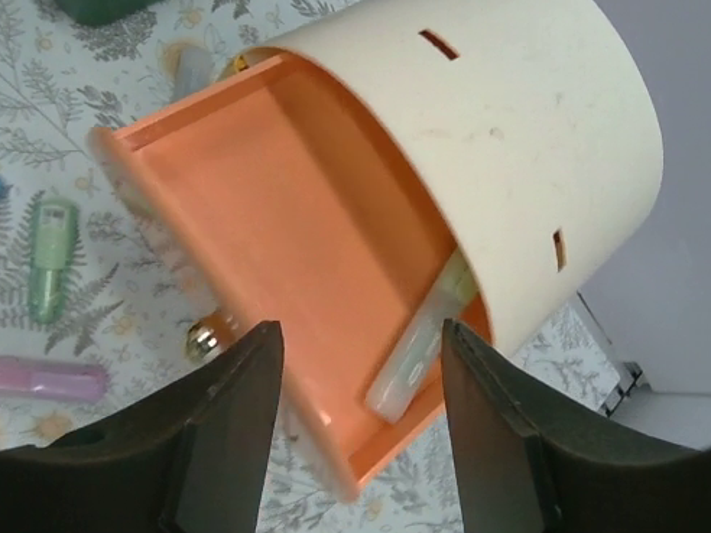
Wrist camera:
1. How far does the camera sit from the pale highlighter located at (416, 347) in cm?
29.3cm.
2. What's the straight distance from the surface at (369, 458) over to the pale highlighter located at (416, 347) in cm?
6.0cm.
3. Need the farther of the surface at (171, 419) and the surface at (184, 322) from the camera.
The surface at (184, 322).
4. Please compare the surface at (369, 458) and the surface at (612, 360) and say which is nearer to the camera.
The surface at (369, 458).
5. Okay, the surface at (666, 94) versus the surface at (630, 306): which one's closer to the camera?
The surface at (666, 94).
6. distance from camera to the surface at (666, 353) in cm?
58.1cm.
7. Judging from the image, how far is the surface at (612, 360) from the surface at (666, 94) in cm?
31.7cm.
